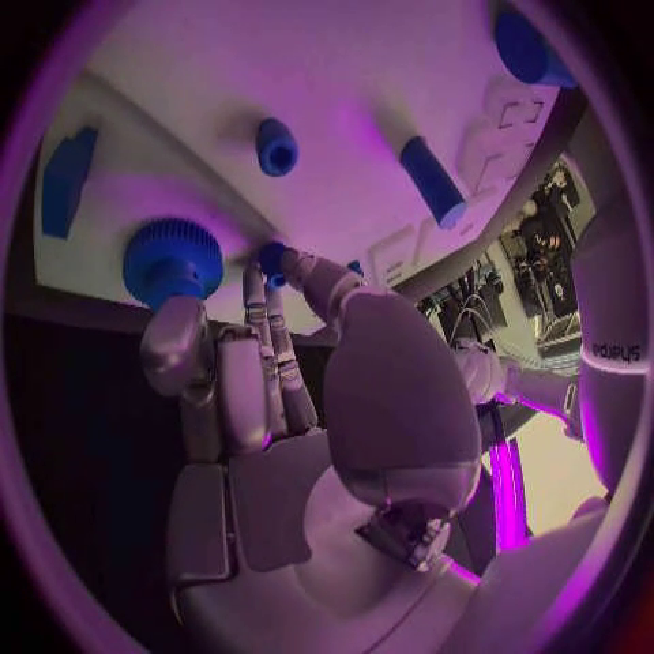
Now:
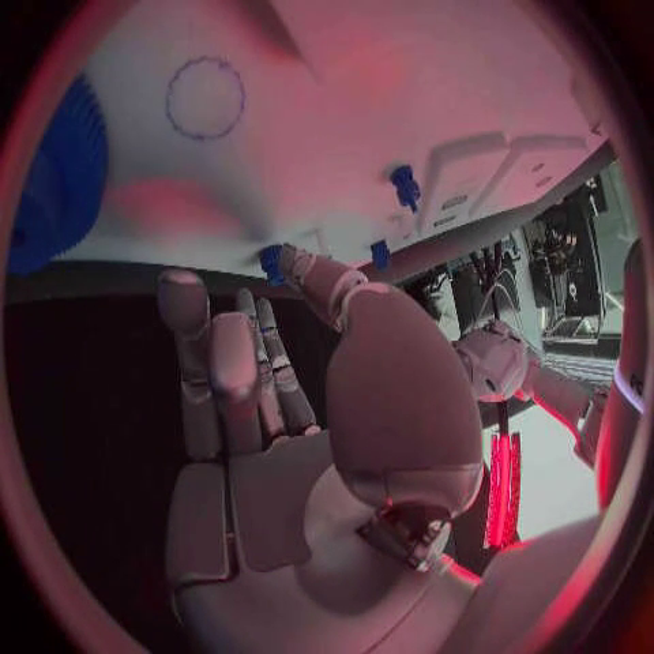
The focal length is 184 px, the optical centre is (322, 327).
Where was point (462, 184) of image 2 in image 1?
[395, 257]
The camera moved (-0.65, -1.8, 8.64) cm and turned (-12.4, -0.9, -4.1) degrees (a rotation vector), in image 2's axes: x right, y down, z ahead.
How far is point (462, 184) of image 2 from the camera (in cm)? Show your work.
Same point in image 1: (395, 257)
Lens distortion: too large to triangulate
Depth ≈ 9.6 cm
